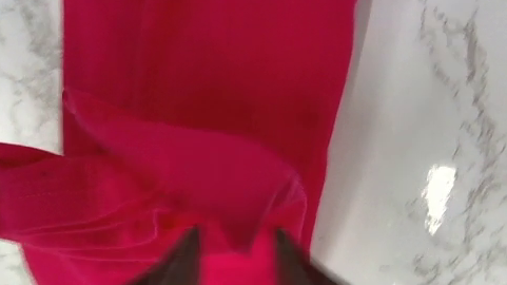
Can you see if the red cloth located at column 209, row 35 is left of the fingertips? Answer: yes
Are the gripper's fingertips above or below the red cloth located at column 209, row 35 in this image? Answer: below
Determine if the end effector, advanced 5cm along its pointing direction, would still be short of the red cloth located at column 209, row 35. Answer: yes
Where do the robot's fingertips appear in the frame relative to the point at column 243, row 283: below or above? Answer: above
